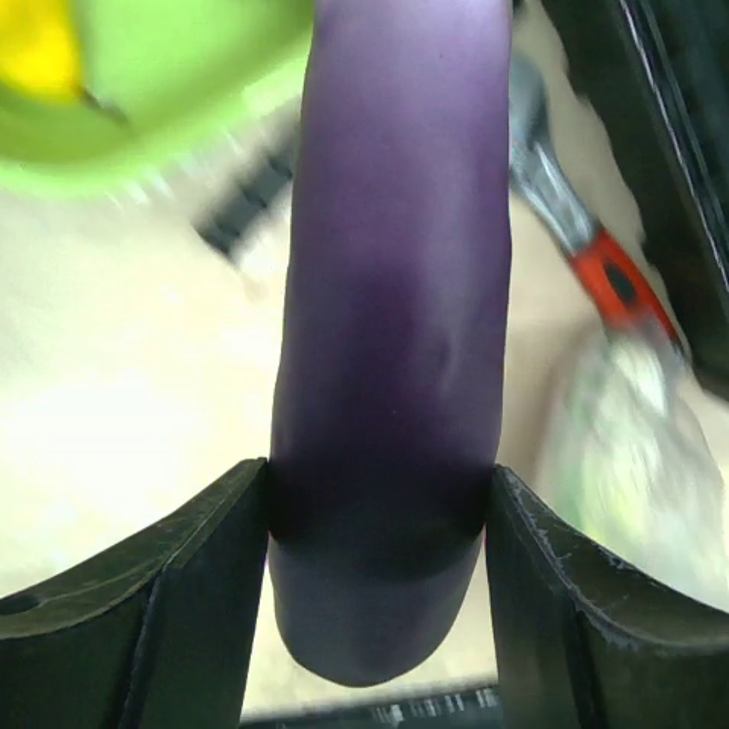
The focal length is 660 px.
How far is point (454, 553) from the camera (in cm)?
13.7
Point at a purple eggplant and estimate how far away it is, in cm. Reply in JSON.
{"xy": [386, 398], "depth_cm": 12.0}
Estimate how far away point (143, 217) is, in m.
0.324
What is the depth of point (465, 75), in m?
0.110
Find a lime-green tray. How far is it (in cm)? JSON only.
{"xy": [195, 59], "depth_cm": 30.5}
